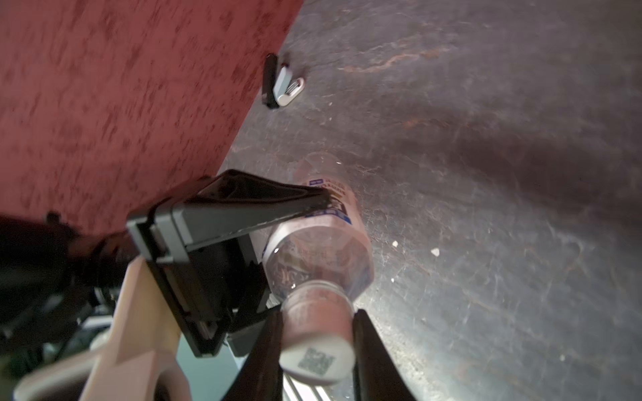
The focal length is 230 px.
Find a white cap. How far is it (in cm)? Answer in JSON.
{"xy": [317, 351], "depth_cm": 8.0}
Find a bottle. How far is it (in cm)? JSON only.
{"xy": [317, 254], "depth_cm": 11.4}
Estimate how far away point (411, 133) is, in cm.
31.8
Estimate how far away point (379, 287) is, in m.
0.302
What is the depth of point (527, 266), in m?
0.224
